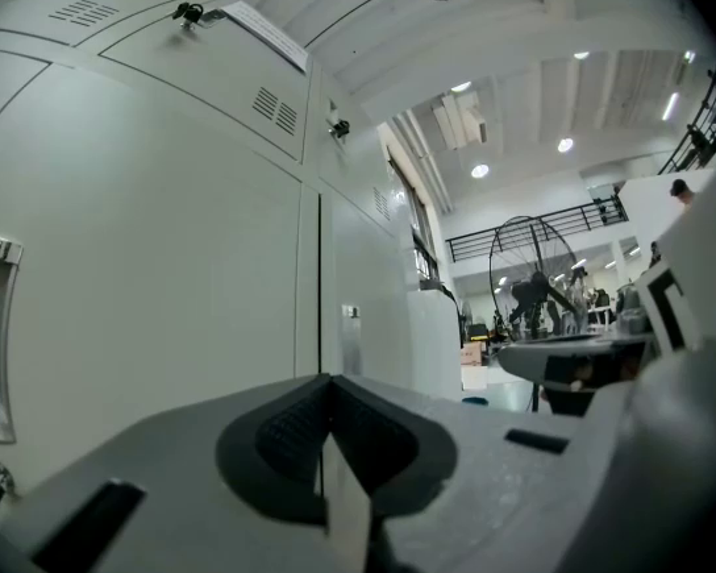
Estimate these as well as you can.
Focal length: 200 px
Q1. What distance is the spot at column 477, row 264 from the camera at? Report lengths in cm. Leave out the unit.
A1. 538

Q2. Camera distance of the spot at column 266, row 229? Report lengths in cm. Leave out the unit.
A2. 16

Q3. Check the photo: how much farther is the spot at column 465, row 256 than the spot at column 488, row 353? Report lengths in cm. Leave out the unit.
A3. 141

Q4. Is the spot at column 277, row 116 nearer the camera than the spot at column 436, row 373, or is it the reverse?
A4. spot at column 277, row 116

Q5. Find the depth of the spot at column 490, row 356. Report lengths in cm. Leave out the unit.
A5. 406

